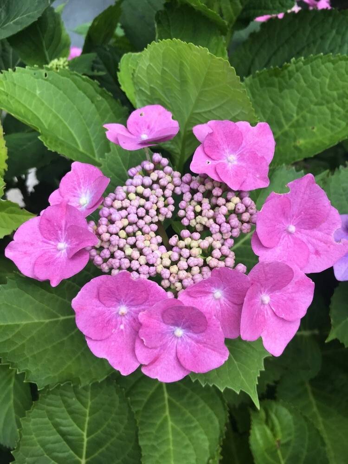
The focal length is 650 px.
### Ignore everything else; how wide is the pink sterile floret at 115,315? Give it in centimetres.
3.9

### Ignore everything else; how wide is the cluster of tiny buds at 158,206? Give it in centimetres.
7.5

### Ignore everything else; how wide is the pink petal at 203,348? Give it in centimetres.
2.2

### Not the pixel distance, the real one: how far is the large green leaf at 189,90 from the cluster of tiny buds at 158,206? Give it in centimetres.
5.9

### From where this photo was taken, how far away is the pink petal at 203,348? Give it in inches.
11.0

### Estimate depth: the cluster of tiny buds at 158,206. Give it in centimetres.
30.8

